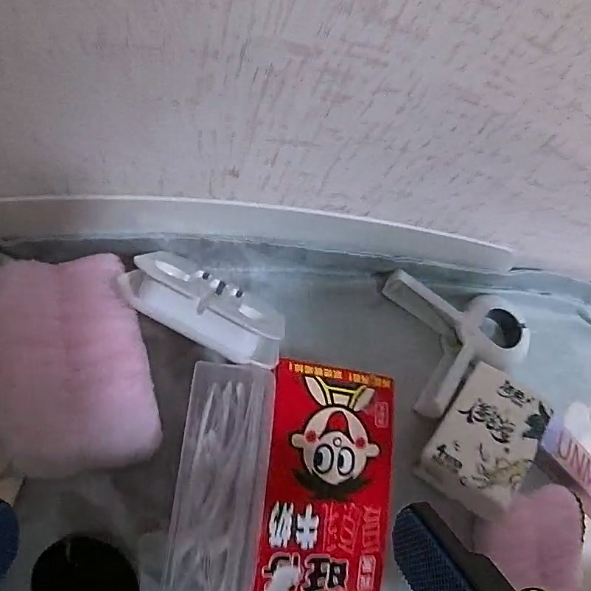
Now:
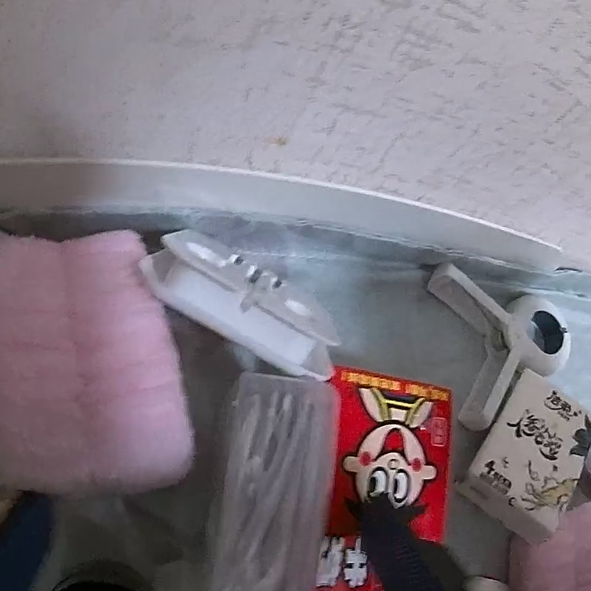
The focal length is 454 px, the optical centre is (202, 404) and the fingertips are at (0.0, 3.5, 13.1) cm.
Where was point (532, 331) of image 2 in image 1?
[489, 328]
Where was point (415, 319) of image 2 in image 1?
[370, 320]
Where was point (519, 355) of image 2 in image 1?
[472, 349]
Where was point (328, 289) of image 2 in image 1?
[285, 297]
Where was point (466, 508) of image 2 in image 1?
[422, 488]
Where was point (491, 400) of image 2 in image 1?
[443, 390]
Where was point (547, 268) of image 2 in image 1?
[501, 269]
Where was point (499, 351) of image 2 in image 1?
[454, 347]
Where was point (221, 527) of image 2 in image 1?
[182, 493]
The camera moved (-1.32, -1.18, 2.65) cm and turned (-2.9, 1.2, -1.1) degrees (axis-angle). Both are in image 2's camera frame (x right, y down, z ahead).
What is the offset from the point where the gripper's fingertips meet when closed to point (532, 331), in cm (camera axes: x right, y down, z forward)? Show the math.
In image 1: (489, 328)
Lens distortion: too large to triangulate
Estimated depth ≈ 15.1 cm
Right of the camera ≈ 13.8 cm
Down from the camera ≈ -3.0 cm
From the fingertips = (right, down, depth) − fingertips = (13.8, -3.0, 15.1) − (0.0, 3.5, 13.1) = (13.8, -6.5, 2.0) cm
Is that point where the fingertips would close? no
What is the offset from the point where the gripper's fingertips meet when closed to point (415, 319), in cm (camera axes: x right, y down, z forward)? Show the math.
In image 1: (370, 320)
Lens distortion: too large to triangulate
Estimated depth ≈ 14.6 cm
Right of the camera ≈ 7.5 cm
Down from the camera ≈ -3.0 cm
From the fingertips = (right, down, depth) − fingertips = (7.5, -3.0, 14.6) − (0.0, 3.5, 13.1) = (7.5, -6.5, 1.5) cm
Is that point where the fingertips would close? no
